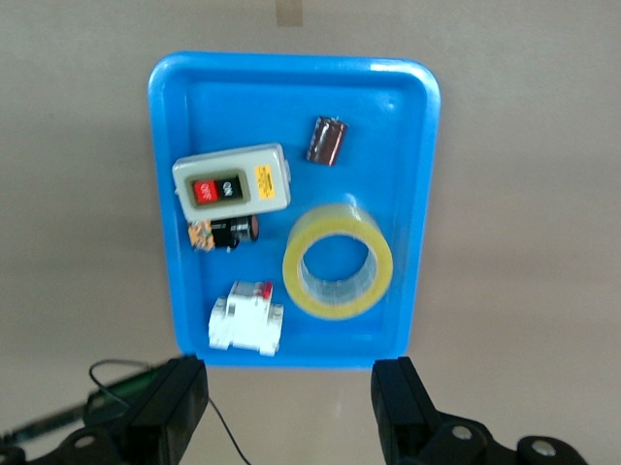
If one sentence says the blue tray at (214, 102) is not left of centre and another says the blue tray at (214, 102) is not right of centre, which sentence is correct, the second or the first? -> the second
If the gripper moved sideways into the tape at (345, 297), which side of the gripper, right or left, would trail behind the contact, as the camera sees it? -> left
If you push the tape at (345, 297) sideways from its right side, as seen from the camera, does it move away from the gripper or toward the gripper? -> toward the gripper
